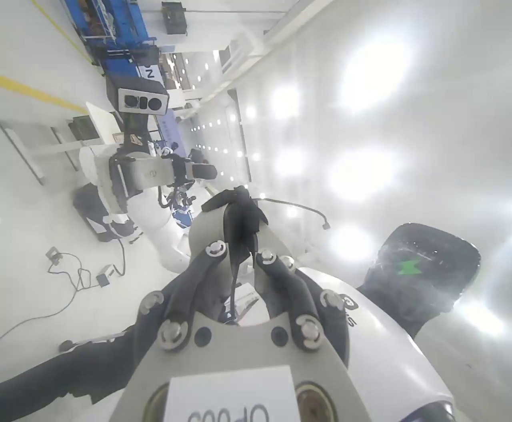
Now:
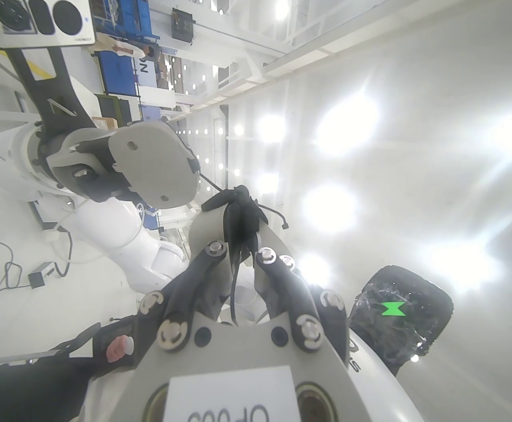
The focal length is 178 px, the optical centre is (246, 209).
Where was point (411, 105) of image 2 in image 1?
[453, 27]
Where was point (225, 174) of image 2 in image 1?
[245, 161]
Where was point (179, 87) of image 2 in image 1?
[185, 83]
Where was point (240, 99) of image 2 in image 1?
[246, 78]
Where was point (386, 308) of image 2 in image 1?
[401, 268]
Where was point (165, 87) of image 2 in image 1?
[173, 87]
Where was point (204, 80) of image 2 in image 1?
[207, 68]
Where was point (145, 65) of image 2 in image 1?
[150, 71]
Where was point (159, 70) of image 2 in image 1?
[164, 71]
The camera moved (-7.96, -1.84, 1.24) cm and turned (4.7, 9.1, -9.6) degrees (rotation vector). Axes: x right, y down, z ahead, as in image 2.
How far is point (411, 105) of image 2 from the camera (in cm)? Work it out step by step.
In image 1: (453, 27)
Lens distortion: small
With the camera's turn undone = (453, 27) rotated by (-4.7, -9.1, 9.6) degrees = (406, 105)
Parallax in x = 406 - 411 = -5 px, too small to triangulate
Depth by eye ≈ 347.5 cm
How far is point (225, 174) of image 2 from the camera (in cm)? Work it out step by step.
In image 1: (245, 161)
Lens distortion: small
With the camera's turn undone = (245, 161) rotated by (-4.7, -9.1, 9.6) degrees = (224, 174)
Parallax in x = 224 - 225 = -1 px, too small to triangulate
Depth by eye ≈ 653.5 cm
